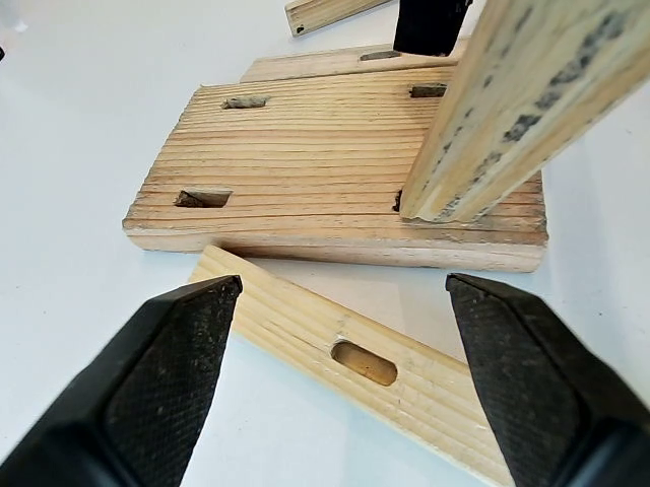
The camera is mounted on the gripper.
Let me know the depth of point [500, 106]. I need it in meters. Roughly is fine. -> 0.08
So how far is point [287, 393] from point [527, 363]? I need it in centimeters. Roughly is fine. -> 11
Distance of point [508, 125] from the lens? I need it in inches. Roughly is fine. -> 3
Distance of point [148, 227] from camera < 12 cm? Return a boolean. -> false
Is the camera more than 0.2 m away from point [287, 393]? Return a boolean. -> false
